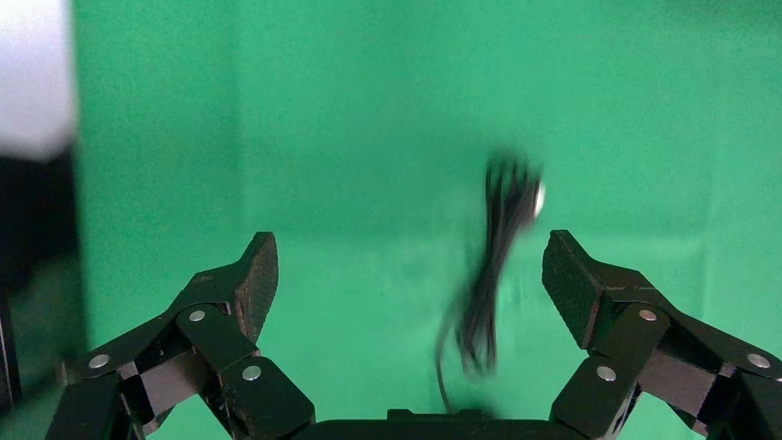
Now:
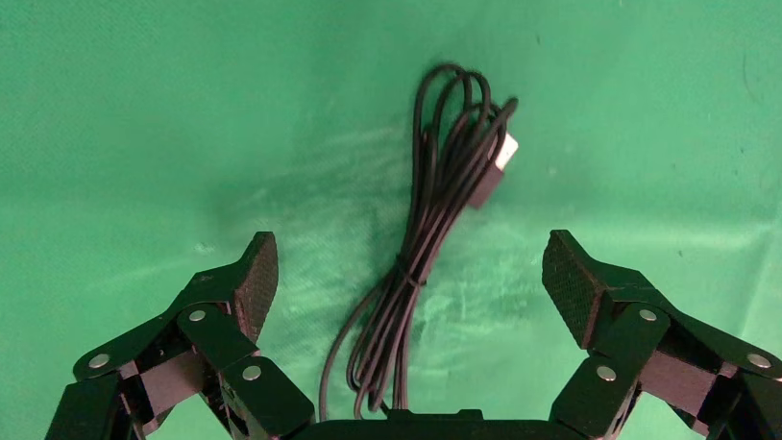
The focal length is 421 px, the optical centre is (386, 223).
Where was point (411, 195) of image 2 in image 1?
[480, 230]
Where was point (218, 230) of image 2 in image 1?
[380, 256]
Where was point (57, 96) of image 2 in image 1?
[306, 193]
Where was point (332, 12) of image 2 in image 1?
[435, 143]
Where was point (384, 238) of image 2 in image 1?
[467, 255]
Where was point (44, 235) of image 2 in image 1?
[293, 264]
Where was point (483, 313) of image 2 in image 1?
[526, 297]
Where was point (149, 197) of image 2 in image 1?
[346, 240]
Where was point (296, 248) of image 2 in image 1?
[421, 263]
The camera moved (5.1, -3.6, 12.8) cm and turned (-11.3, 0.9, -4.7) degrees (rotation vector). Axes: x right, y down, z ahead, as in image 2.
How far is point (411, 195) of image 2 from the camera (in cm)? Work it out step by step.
Same point in image 1: (480, 230)
Lens distortion: small
With the camera's turn undone = (480, 230) rotated by (11.3, -0.9, 4.7) degrees = (477, 154)
Disparity in x = 477 − 411 = 66 px
Pixels from centre = 477 − 386 = 91 px
Depth = (focal length × move right − pixels from centre × move ahead) / disparity = (421 × 5.1 − 91 × 12.8) / 66 = (2147.1 − 1164.8) / 66 = 982.3 / 66 = 14.9 cm
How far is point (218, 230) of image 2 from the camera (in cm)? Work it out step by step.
Same point in image 1: (380, 256)
Lens distortion: small
With the camera's turn undone = (380, 256) rotated by (11.3, -0.9, 4.7) degrees = (374, 172)
Disparity in x = 374 − 218 = 156 px
Pixels from centre = 374 − 386 = -12 px
Depth = (focal length × move right − pixels from centre × move ahead) / disparity = (421 × 5.1 − (-12) × 12.8) / 156 = (2147.1 − (-153.6)) / 156 = 2300.7 / 156 = 14.7 cm
